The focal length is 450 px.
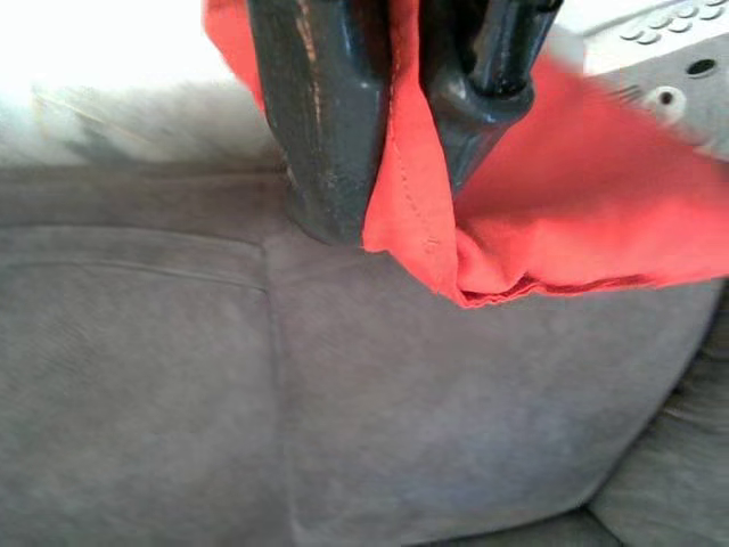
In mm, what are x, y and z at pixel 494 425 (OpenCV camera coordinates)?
(137, 166, 483)

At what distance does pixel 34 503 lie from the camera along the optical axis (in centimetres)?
42.0

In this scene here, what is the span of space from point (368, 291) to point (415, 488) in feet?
0.89

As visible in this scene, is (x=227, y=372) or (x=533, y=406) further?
(x=533, y=406)

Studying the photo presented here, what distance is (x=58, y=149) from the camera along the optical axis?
27.05 inches

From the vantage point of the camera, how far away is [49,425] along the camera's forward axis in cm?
38.7

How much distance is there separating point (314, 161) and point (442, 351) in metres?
0.39

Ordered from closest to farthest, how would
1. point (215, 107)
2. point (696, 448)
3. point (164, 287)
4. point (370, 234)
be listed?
point (370, 234) → point (164, 287) → point (696, 448) → point (215, 107)

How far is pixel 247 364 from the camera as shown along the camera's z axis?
41.7cm

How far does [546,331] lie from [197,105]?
0.59 m

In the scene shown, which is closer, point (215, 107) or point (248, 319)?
point (248, 319)

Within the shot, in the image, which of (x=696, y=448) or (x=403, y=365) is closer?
(x=403, y=365)

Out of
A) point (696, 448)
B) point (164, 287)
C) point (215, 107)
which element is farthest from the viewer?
point (215, 107)

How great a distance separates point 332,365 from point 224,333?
0.333ft

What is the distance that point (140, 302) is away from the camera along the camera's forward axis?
0.38 meters

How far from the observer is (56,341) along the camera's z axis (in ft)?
1.21

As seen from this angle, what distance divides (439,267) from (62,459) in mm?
464

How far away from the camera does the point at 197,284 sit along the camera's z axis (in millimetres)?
390

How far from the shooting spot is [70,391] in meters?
0.38

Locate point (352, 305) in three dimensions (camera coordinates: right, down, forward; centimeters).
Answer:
(-1.3, 3.2, 41.1)

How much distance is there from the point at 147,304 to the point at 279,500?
0.29 m

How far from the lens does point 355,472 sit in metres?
0.50

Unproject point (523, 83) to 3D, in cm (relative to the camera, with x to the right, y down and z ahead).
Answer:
(2.0, -2.4, 5.8)
